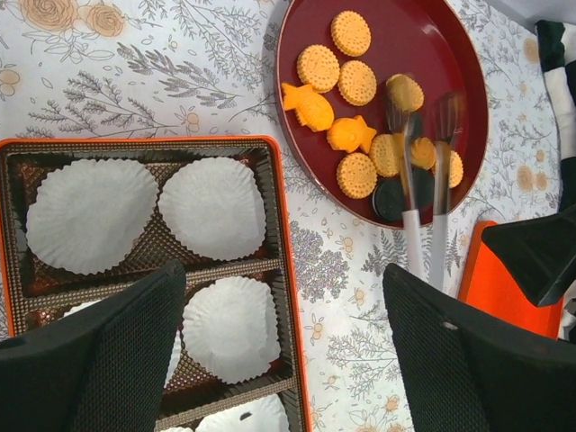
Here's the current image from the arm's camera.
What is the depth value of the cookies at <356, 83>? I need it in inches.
~16.4 inches.
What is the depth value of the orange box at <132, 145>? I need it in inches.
~11.2 inches.
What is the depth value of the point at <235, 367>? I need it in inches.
~13.4 inches.
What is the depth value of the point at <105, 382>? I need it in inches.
~3.3 inches.
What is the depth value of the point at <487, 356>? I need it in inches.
~2.8 inches.
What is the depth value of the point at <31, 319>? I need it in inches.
~10.2 inches.
